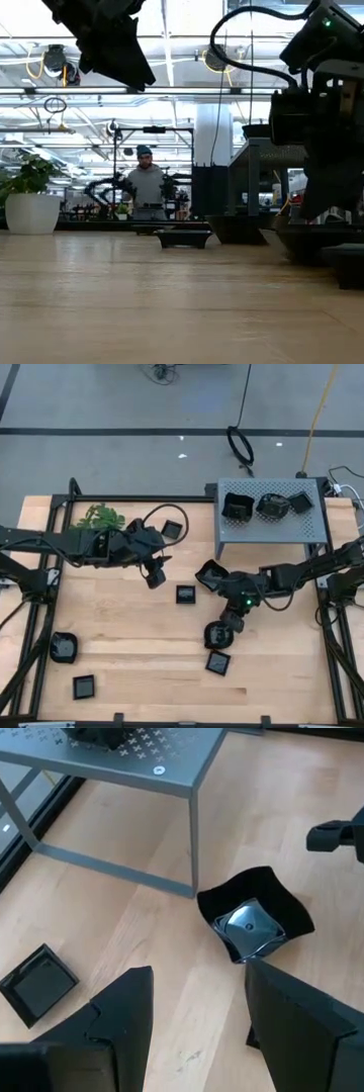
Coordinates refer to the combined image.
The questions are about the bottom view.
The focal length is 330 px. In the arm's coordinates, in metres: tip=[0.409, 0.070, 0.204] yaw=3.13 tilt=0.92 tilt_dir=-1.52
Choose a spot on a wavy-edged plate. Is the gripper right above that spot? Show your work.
Wavy-edged plate: pixel (254, 919)
Spot straight below the gripper: (196, 1064)
Gap right in the image: about 0.067 m
Gap up in the image: about 0.138 m
Image right, in the arm's axes = (cos(yaw), sin(yaw)) = (cos(3.13), sin(3.13)) = (-1.000, 0.012)
Image up, in the arm's axes = (-sin(yaw), cos(yaw)) = (-0.012, -1.000)
Move = gap right * image right + gap up * image up = 0.067 * (-1.000, 0.012) + 0.138 * (-0.012, -1.000) = (-0.069, -0.137) m
Goal = tip + move = (0.409, 0.070) + (-0.069, -0.137) = (0.340, -0.067) m
Distance to move = sqrt((-0.069)^2 + (-0.137)^2) = 0.153 m
Lined up (within 0.02 m)? 0.153 >= 0.02, so no
